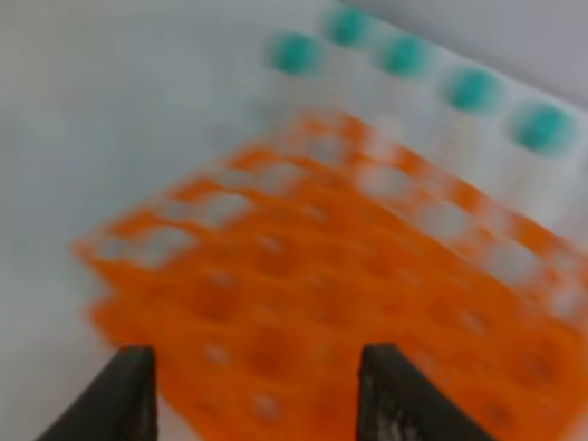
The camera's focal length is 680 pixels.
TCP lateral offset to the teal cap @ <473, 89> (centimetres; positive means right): +12
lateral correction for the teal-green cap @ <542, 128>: right
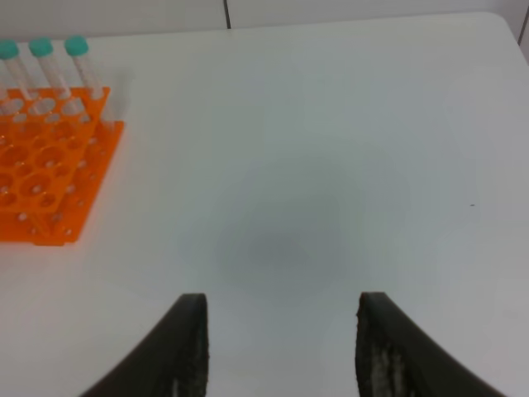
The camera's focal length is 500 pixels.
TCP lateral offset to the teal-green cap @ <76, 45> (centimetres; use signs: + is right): -17
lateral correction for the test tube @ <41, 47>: left
